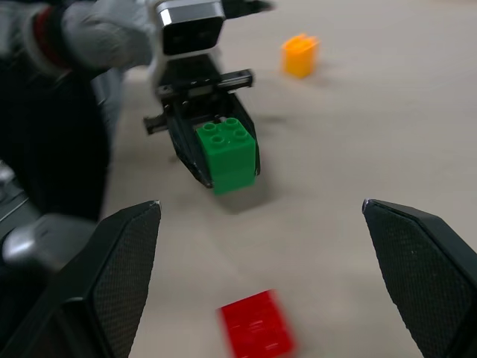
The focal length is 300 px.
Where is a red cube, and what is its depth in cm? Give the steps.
Location: (257, 327)
Opposite edges: (228, 340), (285, 319)
Span in the image = √((285 - 228)² + (340 - 319)²) = 61 px
Physical span ≈ 2.9 cm
Depth = focal length · physical span / span in the image = 300 · 2.9 / 61 = 14.3 cm
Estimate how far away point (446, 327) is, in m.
0.06
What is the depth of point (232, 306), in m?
0.15
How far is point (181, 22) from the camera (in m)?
0.19
